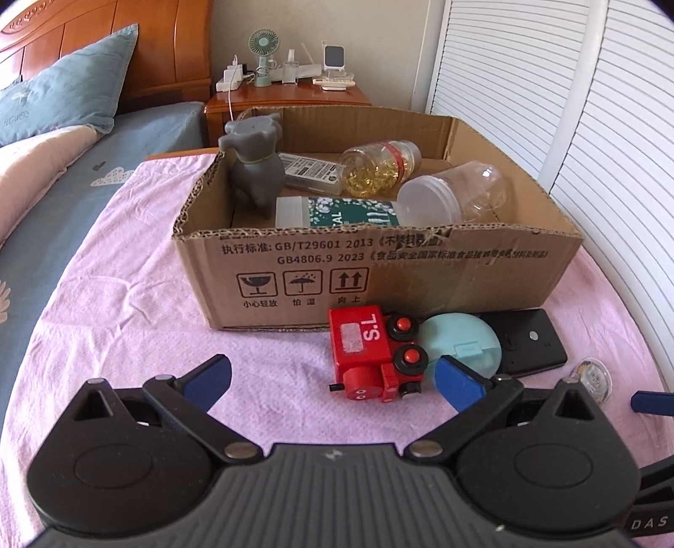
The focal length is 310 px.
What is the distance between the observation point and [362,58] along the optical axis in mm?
984

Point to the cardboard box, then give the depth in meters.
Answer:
(379, 270), 0.162 meters

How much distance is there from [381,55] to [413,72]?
154 mm

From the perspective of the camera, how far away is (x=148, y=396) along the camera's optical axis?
80mm

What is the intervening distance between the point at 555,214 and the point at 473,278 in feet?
0.312

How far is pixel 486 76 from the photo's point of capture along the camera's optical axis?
702 millimetres

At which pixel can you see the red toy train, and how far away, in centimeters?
(371, 354), 15.7 centimeters

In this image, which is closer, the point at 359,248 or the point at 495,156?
the point at 359,248

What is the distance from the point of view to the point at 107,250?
0.234m

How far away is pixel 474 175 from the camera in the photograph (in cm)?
22.5

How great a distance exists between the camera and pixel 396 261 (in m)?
0.158

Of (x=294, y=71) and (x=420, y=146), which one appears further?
(x=294, y=71)

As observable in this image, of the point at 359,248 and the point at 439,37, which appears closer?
the point at 359,248

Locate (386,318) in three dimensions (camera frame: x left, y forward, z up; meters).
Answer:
(-0.030, 0.176, -0.020)

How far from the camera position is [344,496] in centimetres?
4.8

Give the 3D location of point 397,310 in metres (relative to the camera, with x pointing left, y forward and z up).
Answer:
(-0.039, 0.188, -0.016)

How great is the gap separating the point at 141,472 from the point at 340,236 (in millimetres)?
120

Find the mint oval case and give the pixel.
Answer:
(464, 346)

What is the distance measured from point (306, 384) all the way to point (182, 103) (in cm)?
101.4

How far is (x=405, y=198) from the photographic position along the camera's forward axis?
0.222 meters
